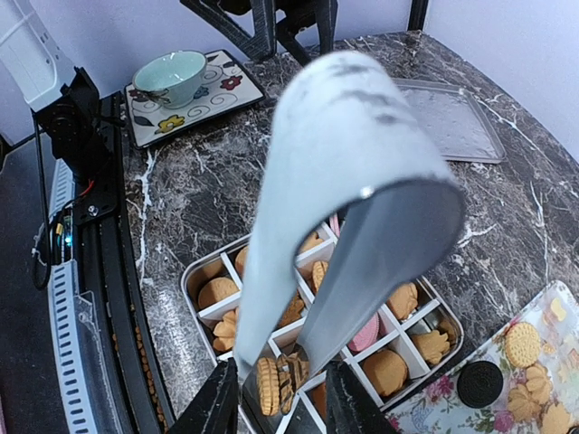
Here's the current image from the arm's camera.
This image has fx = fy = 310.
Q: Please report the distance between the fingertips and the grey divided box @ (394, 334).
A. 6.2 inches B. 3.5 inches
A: A
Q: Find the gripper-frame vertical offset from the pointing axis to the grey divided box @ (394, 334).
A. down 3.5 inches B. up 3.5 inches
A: A
